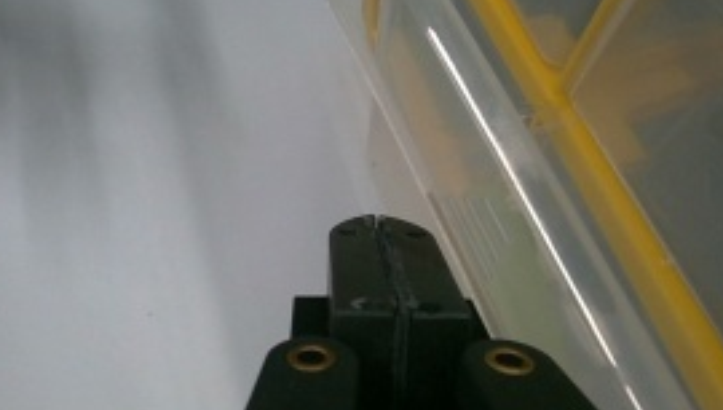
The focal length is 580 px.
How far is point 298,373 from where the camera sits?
0.07m

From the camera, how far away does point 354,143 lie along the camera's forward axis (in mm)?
314

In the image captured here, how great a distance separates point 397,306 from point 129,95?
28.1cm

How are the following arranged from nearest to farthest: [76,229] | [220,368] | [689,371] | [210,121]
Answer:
[689,371], [220,368], [76,229], [210,121]

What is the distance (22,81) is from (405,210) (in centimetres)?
22.5

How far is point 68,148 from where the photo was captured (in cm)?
29.9

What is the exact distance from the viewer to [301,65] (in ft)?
1.10

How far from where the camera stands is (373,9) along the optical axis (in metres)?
0.30

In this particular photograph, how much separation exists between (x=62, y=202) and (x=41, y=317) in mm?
60

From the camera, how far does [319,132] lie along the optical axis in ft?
1.03

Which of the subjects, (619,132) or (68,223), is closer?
(619,132)

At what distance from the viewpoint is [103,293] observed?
26.6 centimetres

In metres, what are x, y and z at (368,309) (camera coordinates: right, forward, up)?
(0.001, 0.082, -0.015)

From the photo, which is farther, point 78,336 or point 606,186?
point 78,336

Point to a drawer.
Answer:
[502,247]

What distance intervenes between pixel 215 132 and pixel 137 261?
81mm

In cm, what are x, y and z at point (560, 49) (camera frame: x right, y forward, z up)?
(5.9, 18.0, 4.6)

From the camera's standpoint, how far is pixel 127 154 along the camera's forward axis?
0.30m
